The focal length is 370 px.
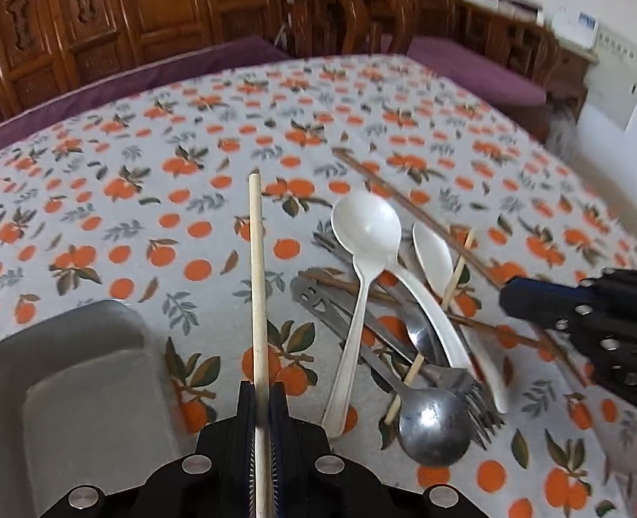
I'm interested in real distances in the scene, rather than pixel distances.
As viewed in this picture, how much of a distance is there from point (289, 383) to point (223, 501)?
5.89 inches

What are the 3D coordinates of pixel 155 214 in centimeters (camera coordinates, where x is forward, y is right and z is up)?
(30.9, -14.7, 4.4)

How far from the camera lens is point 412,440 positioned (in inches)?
7.37

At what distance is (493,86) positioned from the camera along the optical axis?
2.939ft

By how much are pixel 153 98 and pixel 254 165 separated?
278mm

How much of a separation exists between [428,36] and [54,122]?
4.515 ft

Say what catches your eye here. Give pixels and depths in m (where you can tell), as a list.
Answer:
- dark chopstick (394, 195)
- grey metal tray (68, 368): 0.197 m
- large white spoon (362, 255): 0.271 m
- light wooden chopstick (258, 279)
- metal spoon (433, 430): 0.185 m
- fork (472, 404): 0.203 m

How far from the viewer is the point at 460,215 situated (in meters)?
0.33

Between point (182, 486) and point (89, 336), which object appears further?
point (89, 336)

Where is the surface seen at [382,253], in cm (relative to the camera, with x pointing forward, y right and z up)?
(27.6, 4.9, 0.5)

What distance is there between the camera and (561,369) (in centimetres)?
23.0

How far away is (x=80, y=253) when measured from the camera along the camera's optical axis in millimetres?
274

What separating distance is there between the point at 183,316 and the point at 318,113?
32.5cm

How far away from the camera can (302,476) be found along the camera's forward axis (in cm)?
7.6

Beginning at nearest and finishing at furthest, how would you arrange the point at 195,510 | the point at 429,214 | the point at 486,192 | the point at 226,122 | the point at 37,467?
the point at 195,510, the point at 37,467, the point at 429,214, the point at 486,192, the point at 226,122

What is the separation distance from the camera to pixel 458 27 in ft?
4.12

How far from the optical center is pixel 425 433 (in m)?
0.19
